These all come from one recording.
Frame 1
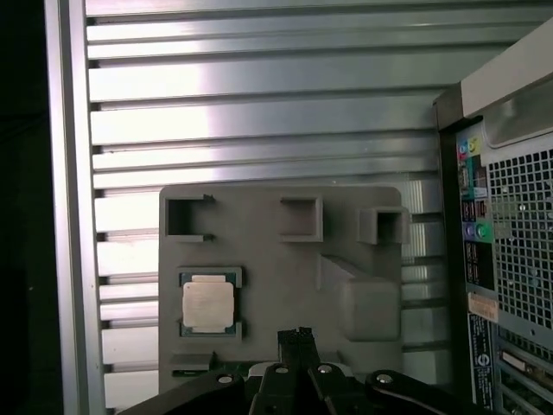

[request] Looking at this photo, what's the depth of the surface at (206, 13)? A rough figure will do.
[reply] Approximately 0.32 metres.
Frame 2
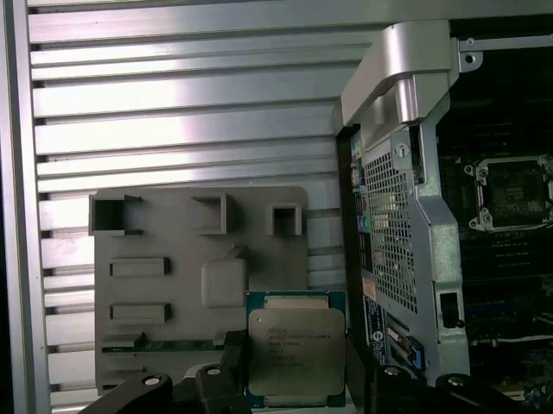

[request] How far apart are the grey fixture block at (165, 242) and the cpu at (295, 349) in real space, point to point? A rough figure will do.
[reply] Approximately 0.24 metres.
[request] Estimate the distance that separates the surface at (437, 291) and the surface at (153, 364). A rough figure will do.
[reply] Approximately 0.29 metres.
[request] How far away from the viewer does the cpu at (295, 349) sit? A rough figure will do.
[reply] Approximately 0.15 metres.
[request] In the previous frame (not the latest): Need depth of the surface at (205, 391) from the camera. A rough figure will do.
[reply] Approximately 0.10 metres.
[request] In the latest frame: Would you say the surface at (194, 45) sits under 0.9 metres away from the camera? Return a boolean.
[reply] True
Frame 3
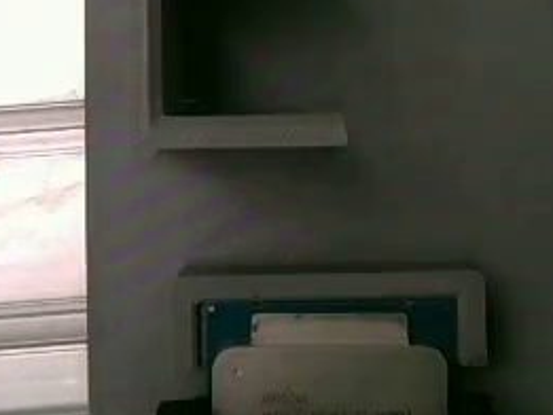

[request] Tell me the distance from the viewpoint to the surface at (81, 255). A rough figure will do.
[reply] Approximately 0.17 metres.
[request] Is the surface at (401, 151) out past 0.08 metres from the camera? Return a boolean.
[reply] True
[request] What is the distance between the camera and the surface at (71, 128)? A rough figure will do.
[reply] Approximately 0.17 metres.
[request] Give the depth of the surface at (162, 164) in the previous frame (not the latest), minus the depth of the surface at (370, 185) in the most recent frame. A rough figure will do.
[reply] 0.19 metres.
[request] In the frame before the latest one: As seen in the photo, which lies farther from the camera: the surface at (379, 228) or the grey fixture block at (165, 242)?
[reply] The grey fixture block at (165, 242).
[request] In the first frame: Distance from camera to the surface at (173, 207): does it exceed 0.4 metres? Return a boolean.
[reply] False
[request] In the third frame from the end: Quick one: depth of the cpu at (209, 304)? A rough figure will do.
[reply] Approximately 0.29 metres.
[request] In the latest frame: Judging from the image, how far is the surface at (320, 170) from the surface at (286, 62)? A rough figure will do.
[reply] Approximately 0.02 metres.
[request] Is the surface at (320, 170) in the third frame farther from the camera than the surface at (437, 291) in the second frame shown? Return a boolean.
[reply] False
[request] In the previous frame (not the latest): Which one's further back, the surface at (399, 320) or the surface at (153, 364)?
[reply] The surface at (153, 364).
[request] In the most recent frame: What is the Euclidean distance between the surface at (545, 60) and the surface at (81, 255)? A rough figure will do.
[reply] Approximately 0.10 metres.
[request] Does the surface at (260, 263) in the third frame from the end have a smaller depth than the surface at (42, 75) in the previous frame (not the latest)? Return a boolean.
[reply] True
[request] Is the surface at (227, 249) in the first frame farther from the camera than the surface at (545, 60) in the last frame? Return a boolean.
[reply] True
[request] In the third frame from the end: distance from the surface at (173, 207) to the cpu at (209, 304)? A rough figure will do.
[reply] Approximately 0.09 metres.
